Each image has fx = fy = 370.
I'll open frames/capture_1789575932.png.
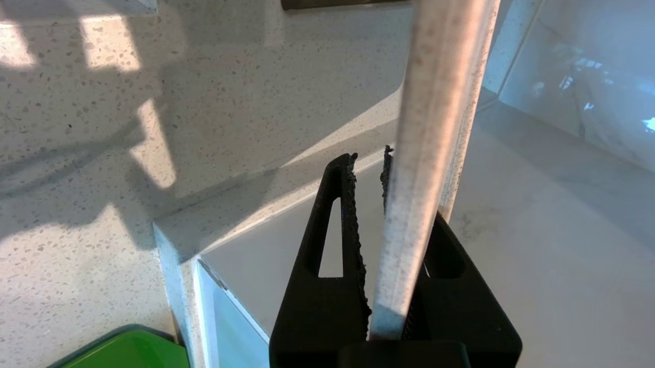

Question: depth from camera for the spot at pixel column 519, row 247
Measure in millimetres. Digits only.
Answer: 371

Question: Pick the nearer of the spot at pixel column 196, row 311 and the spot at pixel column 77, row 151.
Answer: spot at pixel column 77, row 151

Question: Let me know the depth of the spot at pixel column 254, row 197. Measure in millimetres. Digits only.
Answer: 353

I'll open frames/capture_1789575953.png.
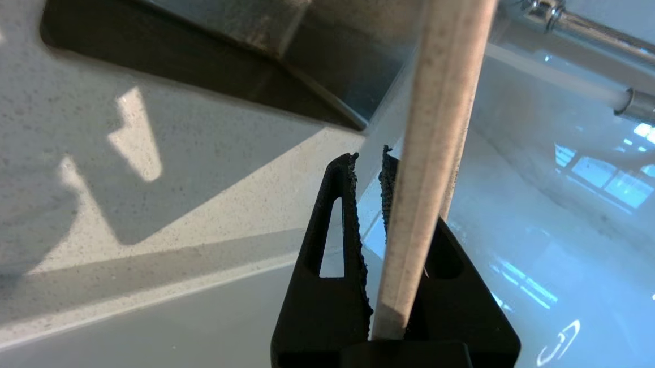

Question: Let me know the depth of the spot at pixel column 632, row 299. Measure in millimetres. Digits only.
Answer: 469

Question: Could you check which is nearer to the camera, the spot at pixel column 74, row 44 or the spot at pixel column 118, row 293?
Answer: spot at pixel column 74, row 44

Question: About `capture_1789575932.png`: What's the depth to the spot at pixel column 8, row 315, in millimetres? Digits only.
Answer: 263

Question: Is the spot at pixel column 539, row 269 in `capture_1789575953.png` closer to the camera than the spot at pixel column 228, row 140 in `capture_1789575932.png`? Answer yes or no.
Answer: No.

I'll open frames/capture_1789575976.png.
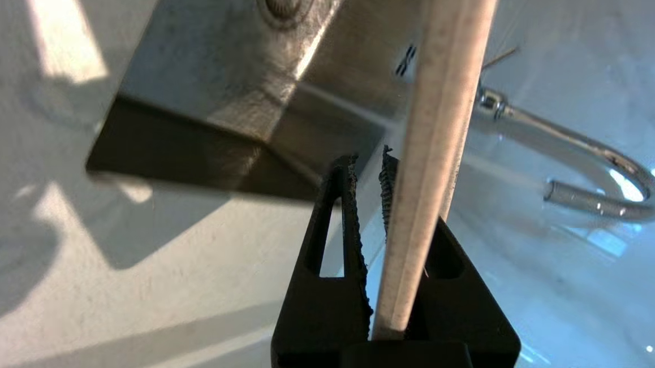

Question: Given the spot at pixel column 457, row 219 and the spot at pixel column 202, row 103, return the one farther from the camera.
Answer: spot at pixel column 457, row 219

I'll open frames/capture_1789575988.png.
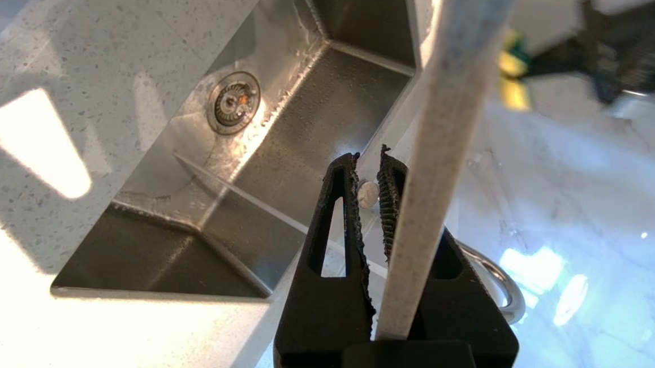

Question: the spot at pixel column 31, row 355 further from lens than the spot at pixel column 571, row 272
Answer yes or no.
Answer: No.

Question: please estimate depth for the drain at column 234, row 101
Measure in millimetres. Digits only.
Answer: 643

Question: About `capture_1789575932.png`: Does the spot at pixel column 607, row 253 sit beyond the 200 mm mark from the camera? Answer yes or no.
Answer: Yes.

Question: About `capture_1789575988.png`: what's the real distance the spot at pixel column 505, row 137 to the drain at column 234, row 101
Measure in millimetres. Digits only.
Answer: 537

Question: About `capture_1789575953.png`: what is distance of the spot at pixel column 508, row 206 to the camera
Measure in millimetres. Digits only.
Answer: 524

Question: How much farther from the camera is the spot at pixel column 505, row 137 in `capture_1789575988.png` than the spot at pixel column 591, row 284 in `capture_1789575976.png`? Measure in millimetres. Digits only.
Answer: 212

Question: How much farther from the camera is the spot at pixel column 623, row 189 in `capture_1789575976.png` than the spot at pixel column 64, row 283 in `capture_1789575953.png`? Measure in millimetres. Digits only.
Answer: 192

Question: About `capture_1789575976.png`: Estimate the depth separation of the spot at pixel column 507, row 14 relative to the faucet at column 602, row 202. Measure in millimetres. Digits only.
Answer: 256

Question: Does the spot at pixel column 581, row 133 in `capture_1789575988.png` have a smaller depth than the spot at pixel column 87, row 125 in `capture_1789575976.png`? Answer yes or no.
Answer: No.

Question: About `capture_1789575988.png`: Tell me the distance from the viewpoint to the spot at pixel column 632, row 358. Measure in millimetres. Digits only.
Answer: 568

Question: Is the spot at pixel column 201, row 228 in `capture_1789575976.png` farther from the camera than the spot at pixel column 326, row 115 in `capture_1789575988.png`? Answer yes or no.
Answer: No.

